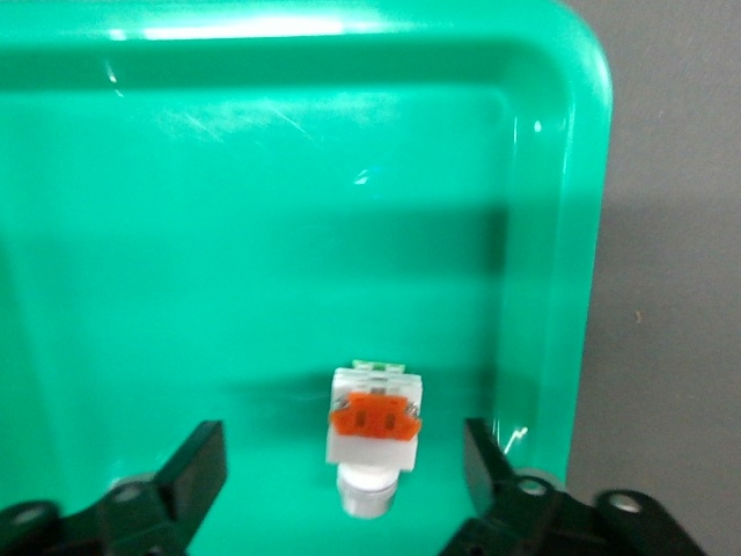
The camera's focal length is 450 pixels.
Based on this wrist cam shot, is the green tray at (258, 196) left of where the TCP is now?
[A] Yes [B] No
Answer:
A
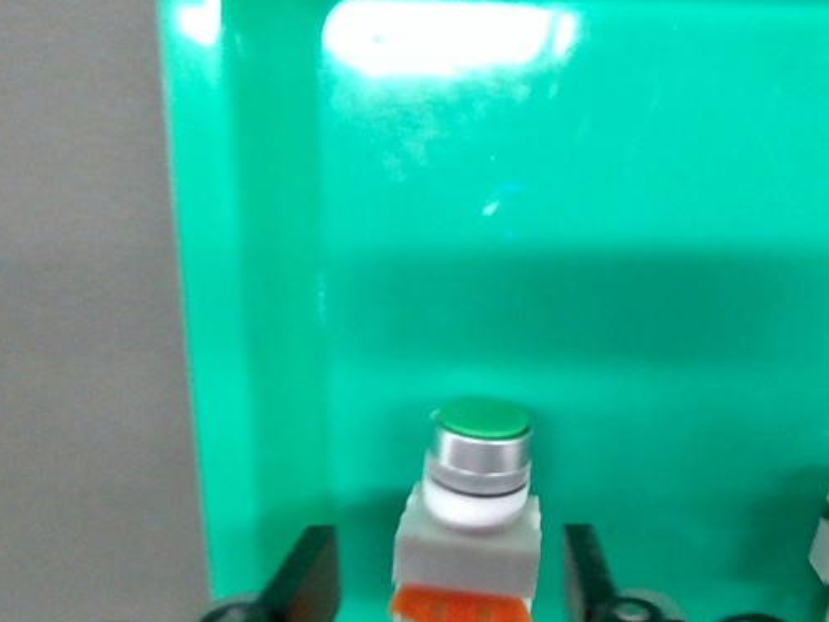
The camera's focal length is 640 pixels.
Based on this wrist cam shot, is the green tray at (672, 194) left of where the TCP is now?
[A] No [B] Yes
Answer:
A
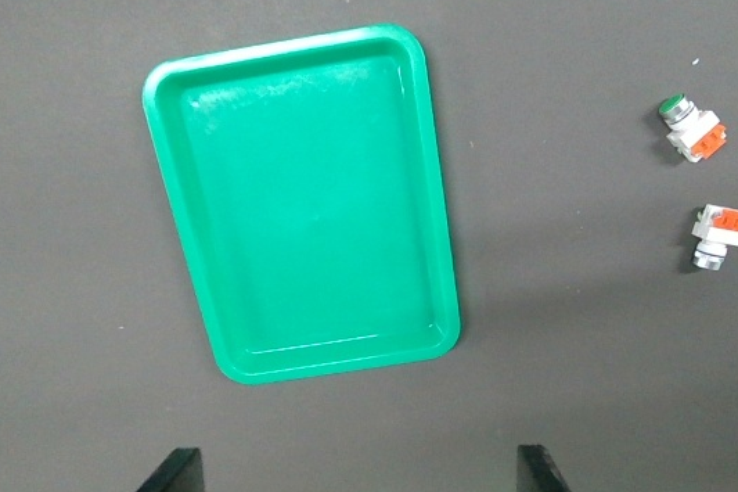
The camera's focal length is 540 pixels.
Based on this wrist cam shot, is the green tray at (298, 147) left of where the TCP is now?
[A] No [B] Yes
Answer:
B
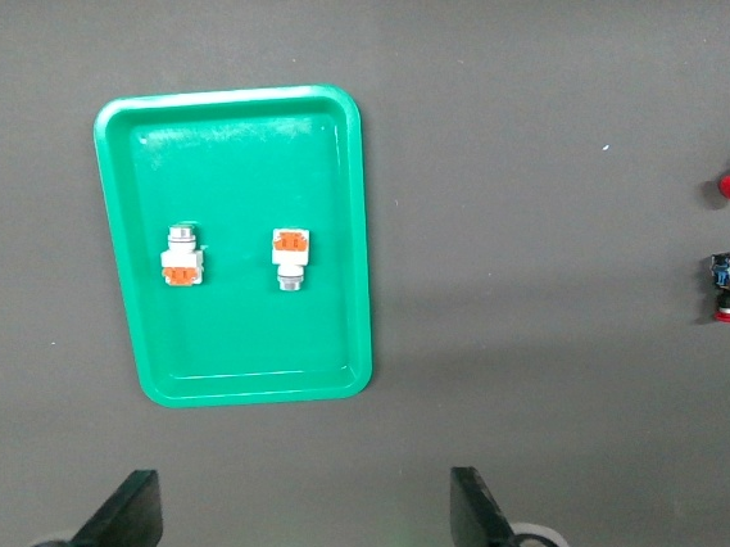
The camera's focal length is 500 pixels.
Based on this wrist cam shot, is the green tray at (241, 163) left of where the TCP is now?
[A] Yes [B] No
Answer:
A
